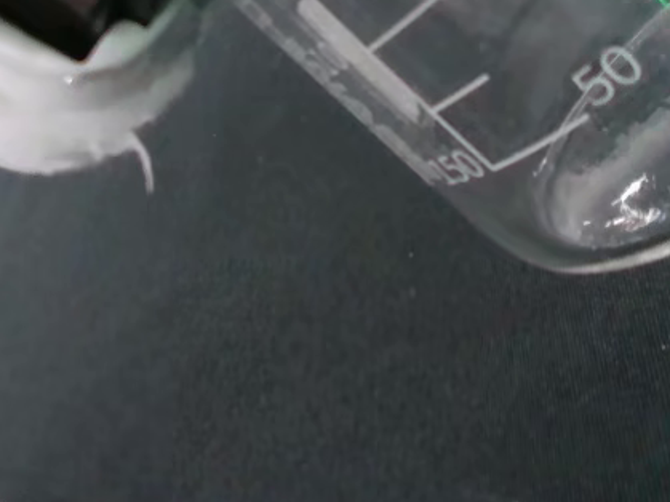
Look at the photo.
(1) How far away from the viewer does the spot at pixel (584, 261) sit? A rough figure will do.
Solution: 0.17m
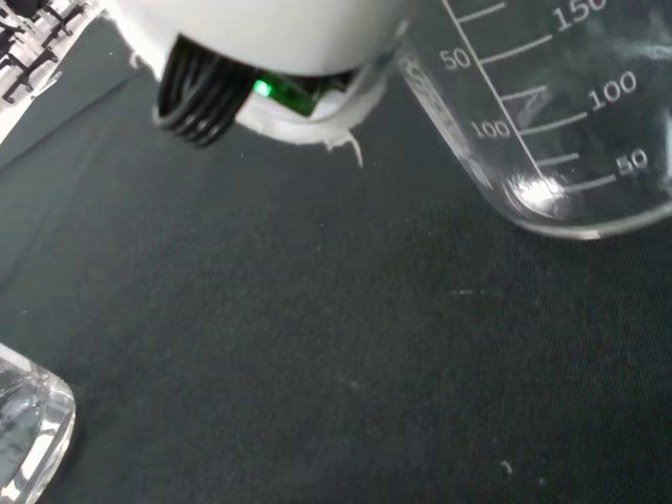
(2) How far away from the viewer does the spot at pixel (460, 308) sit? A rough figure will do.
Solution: 0.15m
